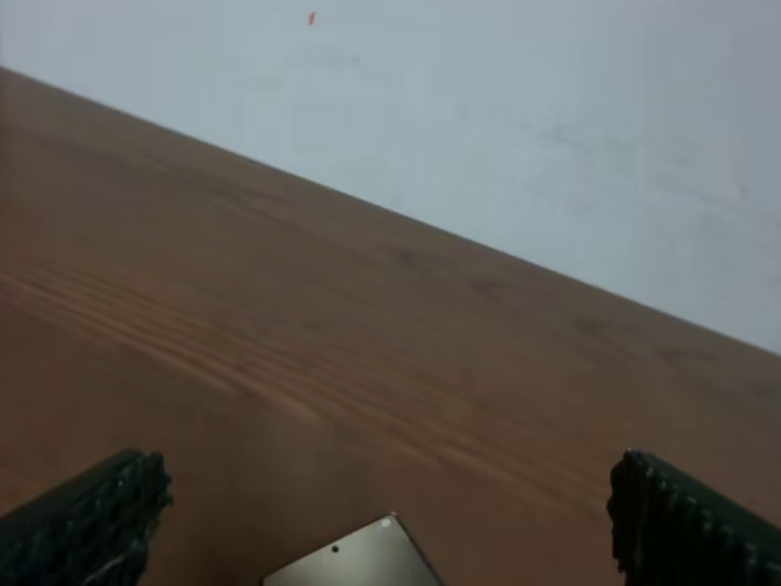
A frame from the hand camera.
**Depth of the phone from the viewer (cm)?**
About 24.8 cm.

**Gripper-to-phone alignment offset, please. Answer in cm.**
Left: 0.7 cm, down: 14.9 cm.

